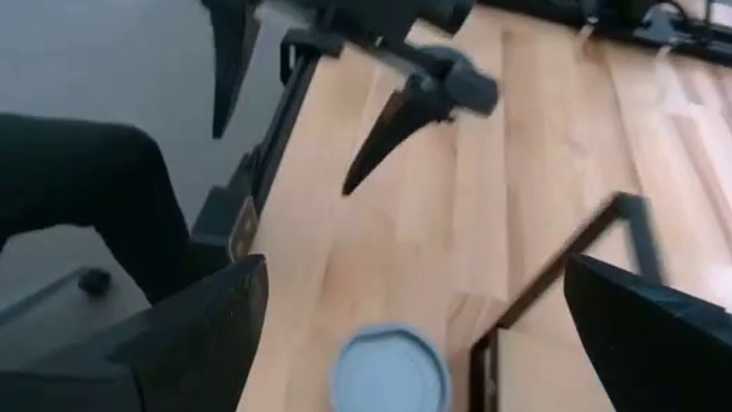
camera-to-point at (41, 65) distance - 54.7 inches
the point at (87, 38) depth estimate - 58.4 inches
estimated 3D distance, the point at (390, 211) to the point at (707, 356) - 12.2 inches
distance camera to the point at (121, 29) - 60.4 inches
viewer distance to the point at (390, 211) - 14.7 inches
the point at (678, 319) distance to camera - 2.8 inches
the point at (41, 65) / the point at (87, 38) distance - 6.6 inches
